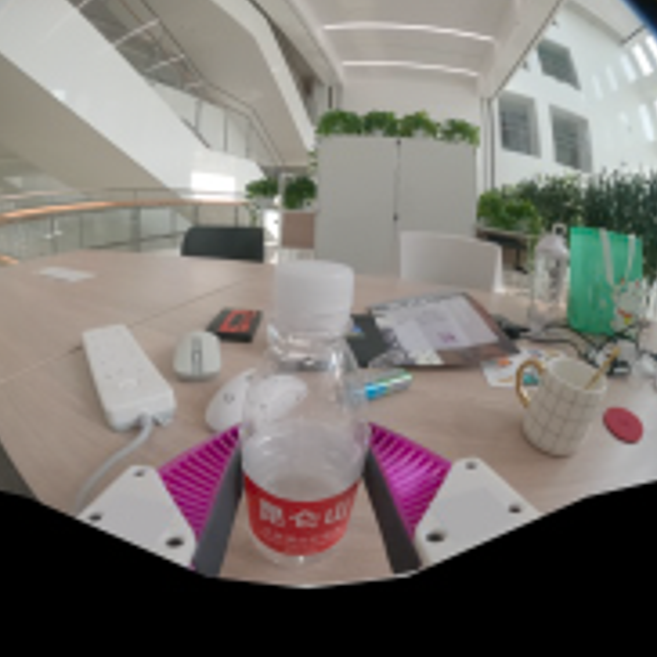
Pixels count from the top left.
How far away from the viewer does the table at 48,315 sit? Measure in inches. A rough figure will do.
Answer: The camera is 18 inches from the table at 48,315.
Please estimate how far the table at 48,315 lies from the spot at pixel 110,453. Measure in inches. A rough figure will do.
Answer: Best guess: 19 inches.
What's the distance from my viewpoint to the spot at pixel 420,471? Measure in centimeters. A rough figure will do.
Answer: Maybe 10 centimeters.
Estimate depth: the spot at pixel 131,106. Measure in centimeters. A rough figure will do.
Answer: That's 218 centimeters.
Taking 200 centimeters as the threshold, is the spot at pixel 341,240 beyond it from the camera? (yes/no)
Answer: Yes
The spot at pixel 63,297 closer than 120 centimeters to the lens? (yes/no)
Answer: Yes
